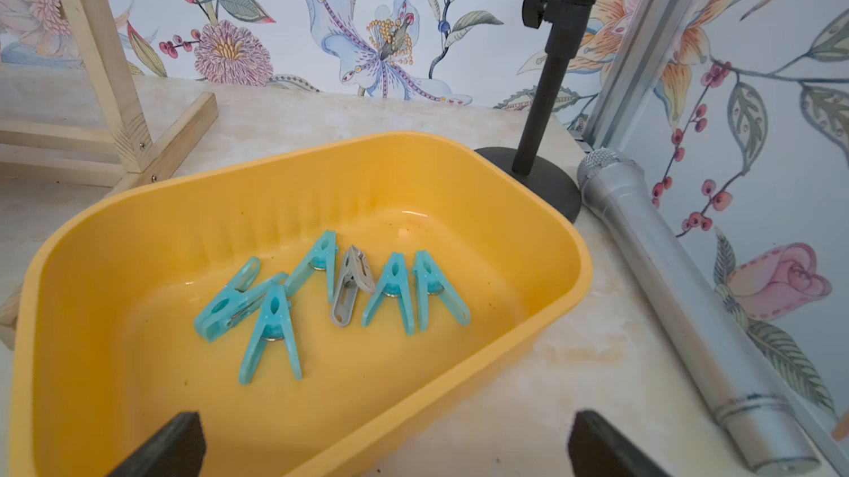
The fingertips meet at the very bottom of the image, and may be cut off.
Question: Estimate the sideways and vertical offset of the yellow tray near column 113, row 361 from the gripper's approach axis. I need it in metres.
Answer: Left: 0.135 metres, down: 0.051 metres.

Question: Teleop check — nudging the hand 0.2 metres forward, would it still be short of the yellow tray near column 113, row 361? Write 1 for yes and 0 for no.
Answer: 0

